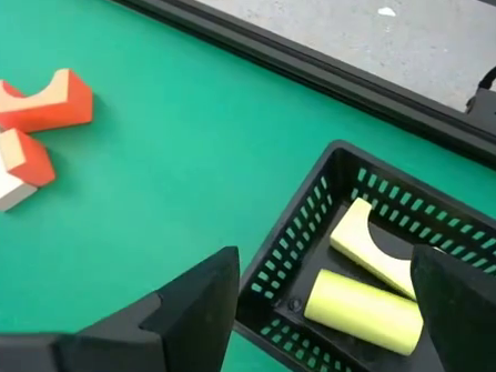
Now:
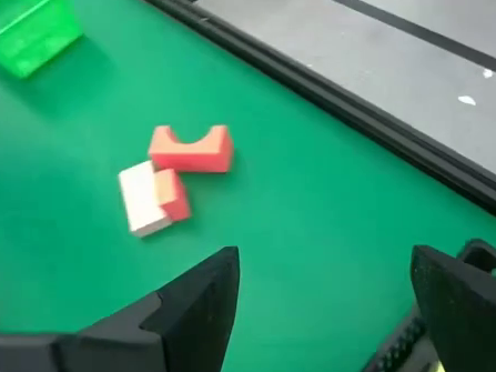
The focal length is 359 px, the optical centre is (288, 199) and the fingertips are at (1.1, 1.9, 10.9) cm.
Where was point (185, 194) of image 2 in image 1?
[44, 153]
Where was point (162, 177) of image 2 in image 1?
[5, 139]
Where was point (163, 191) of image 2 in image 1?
[9, 155]
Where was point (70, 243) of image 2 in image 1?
out of view
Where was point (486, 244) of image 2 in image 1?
[349, 145]
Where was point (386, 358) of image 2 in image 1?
[269, 270]
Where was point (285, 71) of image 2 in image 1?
out of view
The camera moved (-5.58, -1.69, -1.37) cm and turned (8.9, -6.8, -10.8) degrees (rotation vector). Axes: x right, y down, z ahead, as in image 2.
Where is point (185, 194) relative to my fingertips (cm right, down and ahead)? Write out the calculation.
Same point in image 1: (44, 153)
Lens distortion: small
Without the rotation = (44, 153) rotated by (-8.9, 6.8, 10.8) degrees = (112, 173)
Parallax in x = 112 - 185 = -73 px
Pixels from centre = 112 - 288 = -176 px
Depth = (focal length × move right - pixels from centre × move ahead) / parallax = (359 × (-5.58) - (-176) × (-1.37)) / (-73) = (-2003.22 - 241.12) / (-73) = -2244.34 / (-73) = 30.7 cm
Right of the camera = (x - centre x) × depth / focal length = (185 - 288) × 30.7 / 359 = -8.8 cm
Down from the camera = (y - centre y) × depth / focal length = (194 - 199) × 30.7 / 359 = -0.4 cm
From the fingertips = (right, down, depth) - fingertips = (-8.8, -0.4, 30.7) - (1.1, 1.9, 10.9) = (-9.9, -2.3, 19.8) cm
Between the fingers? no
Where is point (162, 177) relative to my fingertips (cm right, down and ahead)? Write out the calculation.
Same point in image 1: (5, 139)
Lens distortion: small
Without the rotation = (5, 139) rotated by (-8.9, 6.8, 10.8) degrees = (83, 155)
Parallax in x = 83 - 162 = -79 px
Pixels from centre = 83 - 288 = -205 px
Depth = (focal length × move right - pixels from centre × move ahead) / parallax = (359 × (-5.58) - (-205) × (-1.37)) / (-79) = (-2003.22 - 280.85) / (-79) = -2284.07 / (-79) = 28.9 cm
Right of the camera = (x - centre x) × depth / focal length = (162 - 288) × 28.9 / 359 = -10.1 cm
Down from the camera = (y - centre y) × depth / focal length = (177 - 199) × 28.9 / 359 = -1.8 cm
From the fingertips = (right, down, depth) - fingertips = (-10.1, -1.8, 28.9) - (1.1, 1.9, 10.9) = (-11.2, -3.7, 18.0) cm
Between the fingers? no
